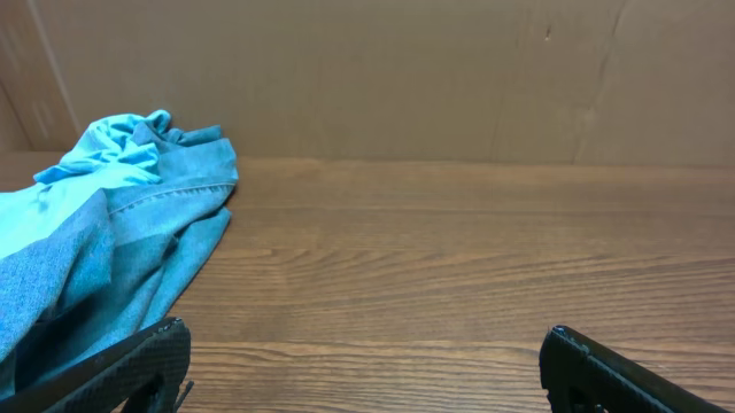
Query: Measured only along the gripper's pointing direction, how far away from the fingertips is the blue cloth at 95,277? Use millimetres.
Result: roughly 126 mm
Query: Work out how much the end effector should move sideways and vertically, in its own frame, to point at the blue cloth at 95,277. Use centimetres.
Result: left: 17.8 cm, then down: 7.6 cm
